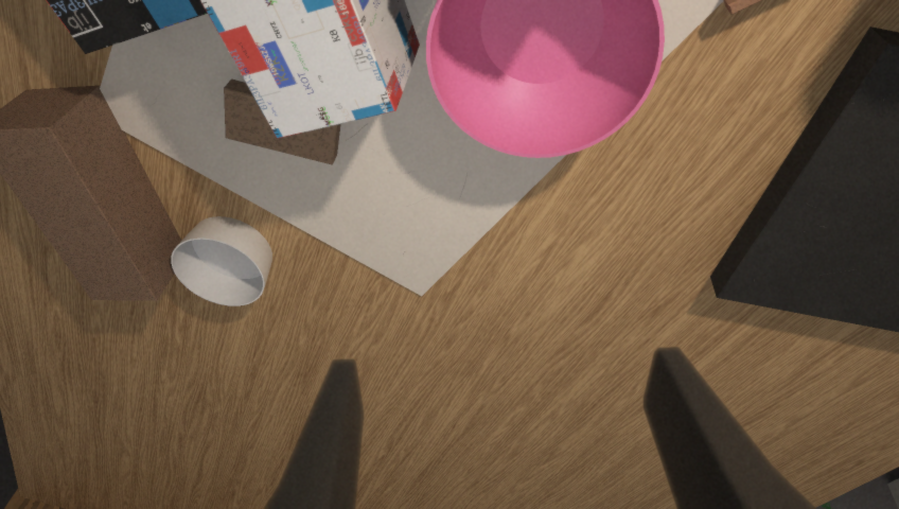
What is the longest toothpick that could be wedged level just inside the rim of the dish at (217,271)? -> ~85 millimeters
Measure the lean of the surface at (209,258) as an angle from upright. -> ~89 deg
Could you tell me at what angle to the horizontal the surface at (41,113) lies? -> ~90 deg
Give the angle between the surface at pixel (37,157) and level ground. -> ~0 deg
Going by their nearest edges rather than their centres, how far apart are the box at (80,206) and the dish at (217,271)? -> ~5 millimeters
